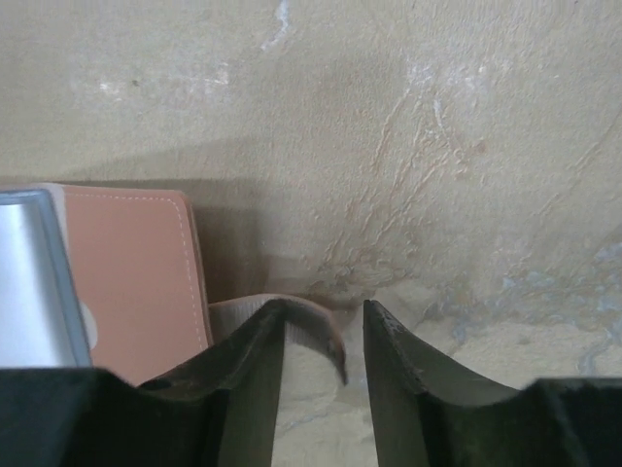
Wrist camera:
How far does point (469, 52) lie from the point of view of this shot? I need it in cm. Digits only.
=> 13.8
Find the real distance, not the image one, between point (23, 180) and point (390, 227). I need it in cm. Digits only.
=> 14.3
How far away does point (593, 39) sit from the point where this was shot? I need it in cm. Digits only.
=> 13.2
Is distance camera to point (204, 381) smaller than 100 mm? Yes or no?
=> yes
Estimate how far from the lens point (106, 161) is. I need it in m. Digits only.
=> 0.162
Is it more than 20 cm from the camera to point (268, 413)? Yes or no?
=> no
